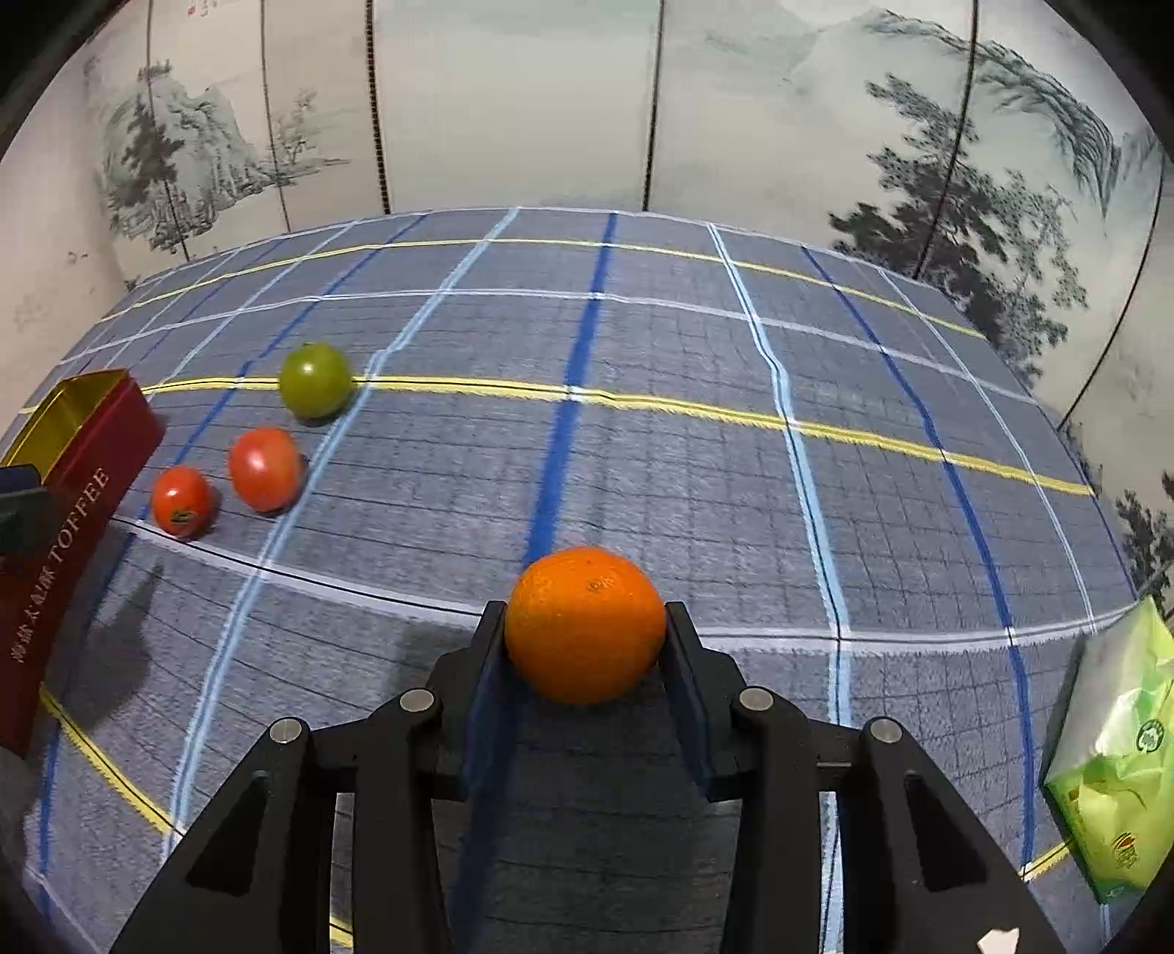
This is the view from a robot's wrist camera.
For someone standing opposite the camera and facing it, is the orange fruit seen at <585, 614> to their right or left of the orange tomato seen at <266, 468>?
Left.

From the viewpoint of someone looking back toward the camera, is the orange fruit seen at <585, 614> left of the orange tomato seen at <266, 468>?
Yes.

